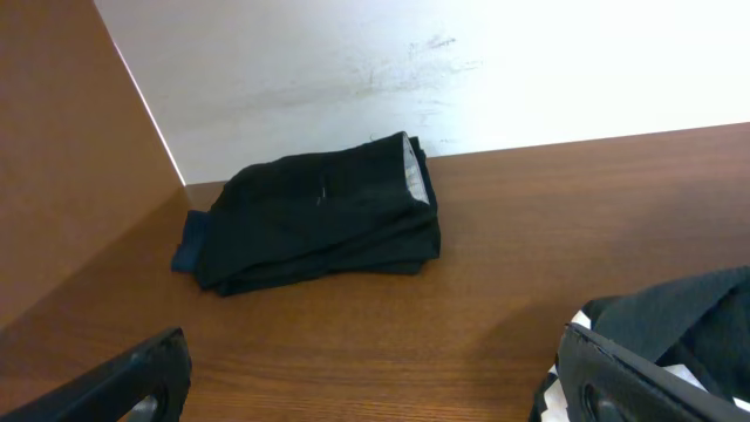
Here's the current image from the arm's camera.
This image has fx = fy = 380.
<question>What's the lateral misalignment of the trousers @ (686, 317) relative to the jaws?</question>
<answer>Right 173 millimetres.</answer>
<question>How far is the folded black garment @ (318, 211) displaced sideways from the gripper fingers?</question>
<answer>Left 62 millimetres.</answer>
<question>How much further along its pointing direction must the tool tip go to reach the level of the trousers?</question>
<answer>92 millimetres.</answer>
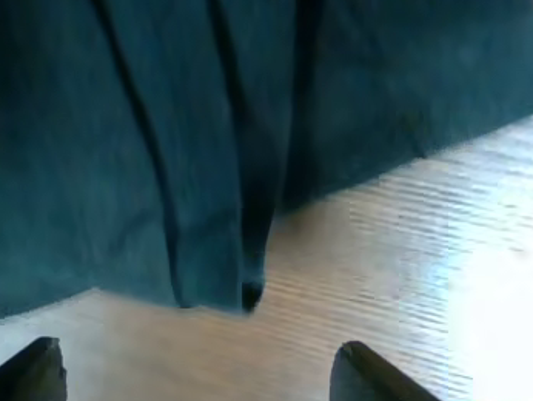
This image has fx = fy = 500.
<question>What's the lateral misalignment of the dark fabric @ (96, 108) relative to the jaws?</question>
<answer>Left 22 millimetres.</answer>
<question>How much further along its pointing direction must the tool tip go to reach the level of the dark fabric @ (96, 108)?</question>
<answer>34 millimetres.</answer>
